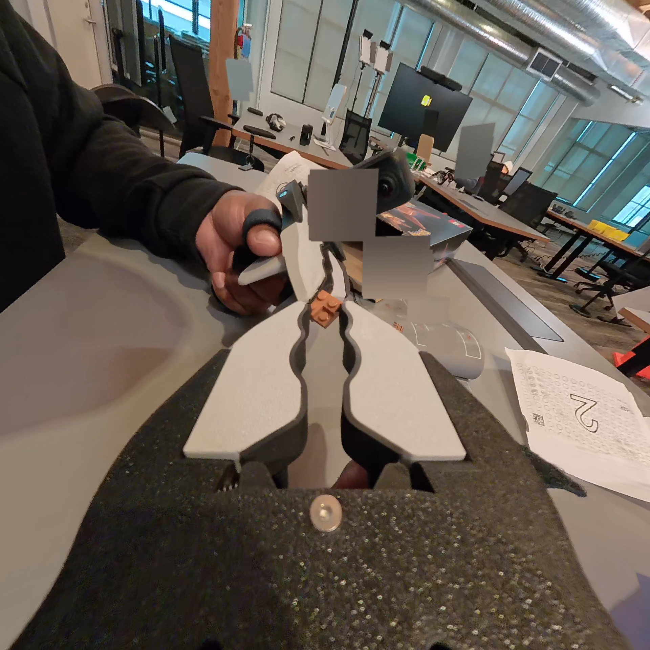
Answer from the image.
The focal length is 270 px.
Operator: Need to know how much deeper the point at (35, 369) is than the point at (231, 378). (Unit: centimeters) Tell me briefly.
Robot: It's 9.6 cm farther away.
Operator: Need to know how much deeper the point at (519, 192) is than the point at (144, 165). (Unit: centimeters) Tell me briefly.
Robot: It's 251.7 cm farther away.
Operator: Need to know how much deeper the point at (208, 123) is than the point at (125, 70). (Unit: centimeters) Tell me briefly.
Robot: It's 39.2 cm farther away.
